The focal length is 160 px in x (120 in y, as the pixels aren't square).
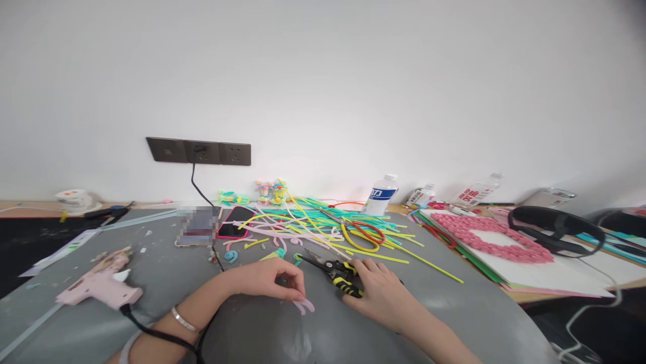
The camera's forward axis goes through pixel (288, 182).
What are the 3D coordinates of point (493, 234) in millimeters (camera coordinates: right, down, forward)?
(625, 211, 480)

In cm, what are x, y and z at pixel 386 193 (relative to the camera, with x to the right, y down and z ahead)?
(27.4, 4.0, 44.0)

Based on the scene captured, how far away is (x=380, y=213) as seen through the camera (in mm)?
475

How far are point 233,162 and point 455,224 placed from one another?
2.415 feet

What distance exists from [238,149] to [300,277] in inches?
15.89

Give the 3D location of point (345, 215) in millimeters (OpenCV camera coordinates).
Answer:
(178, 134, 492)

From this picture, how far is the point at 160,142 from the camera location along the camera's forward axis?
403 mm

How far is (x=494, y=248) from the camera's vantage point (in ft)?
1.371

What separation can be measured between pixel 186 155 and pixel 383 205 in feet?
1.929

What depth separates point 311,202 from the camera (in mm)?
543

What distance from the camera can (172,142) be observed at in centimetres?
40.5

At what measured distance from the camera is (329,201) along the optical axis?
0.610 m

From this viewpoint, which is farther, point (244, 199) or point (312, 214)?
point (244, 199)

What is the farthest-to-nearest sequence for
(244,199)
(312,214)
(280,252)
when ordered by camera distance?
(244,199), (312,214), (280,252)

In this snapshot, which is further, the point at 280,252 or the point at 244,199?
the point at 244,199

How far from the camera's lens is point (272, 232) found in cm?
40.2

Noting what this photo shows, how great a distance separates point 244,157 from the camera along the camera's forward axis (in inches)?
17.78

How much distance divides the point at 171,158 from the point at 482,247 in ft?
2.923

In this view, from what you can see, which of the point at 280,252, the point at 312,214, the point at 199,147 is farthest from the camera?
the point at 312,214

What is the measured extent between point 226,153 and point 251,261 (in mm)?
359

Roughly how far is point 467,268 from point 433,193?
31.5 cm

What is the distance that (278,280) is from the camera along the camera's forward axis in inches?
11.70
